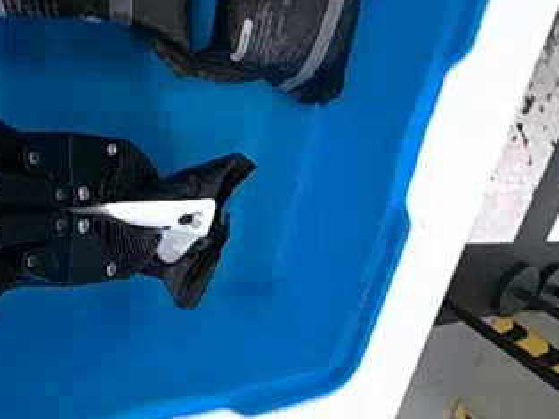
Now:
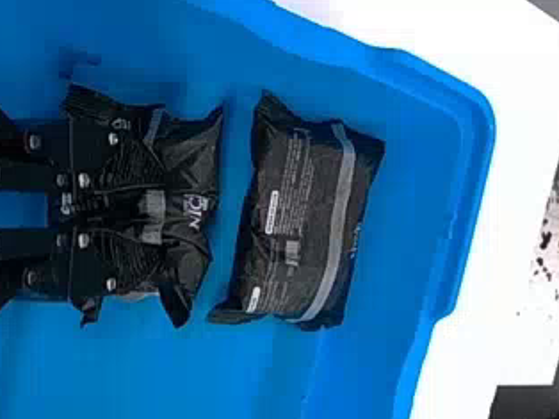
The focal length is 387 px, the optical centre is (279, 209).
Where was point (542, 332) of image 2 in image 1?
[511, 196]
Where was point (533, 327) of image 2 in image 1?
[503, 190]
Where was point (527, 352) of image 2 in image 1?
[495, 213]
